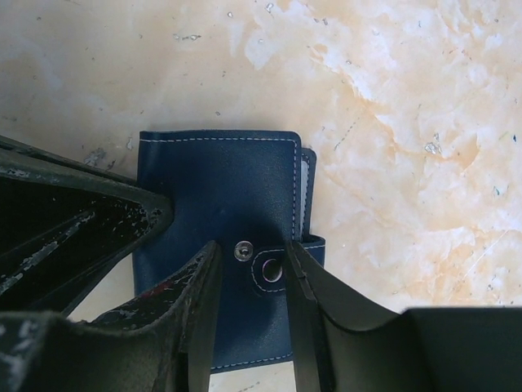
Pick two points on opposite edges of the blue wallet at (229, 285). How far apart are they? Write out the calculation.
True size ~ 10.4 cm
Edge pixels: (229, 131), (229, 369)
Apparent size = 369 - 131 = 238 px
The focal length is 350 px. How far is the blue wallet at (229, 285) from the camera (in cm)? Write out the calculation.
Distance = focal length * true size / apparent size = 350 * 10.4 / 238 = 15.3 cm
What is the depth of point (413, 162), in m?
0.194
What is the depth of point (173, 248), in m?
0.146
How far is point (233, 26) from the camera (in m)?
0.157
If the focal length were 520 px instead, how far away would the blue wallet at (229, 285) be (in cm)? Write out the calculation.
Distance = focal length * true size / apparent size = 520 * 10.4 / 238 = 22.7 cm
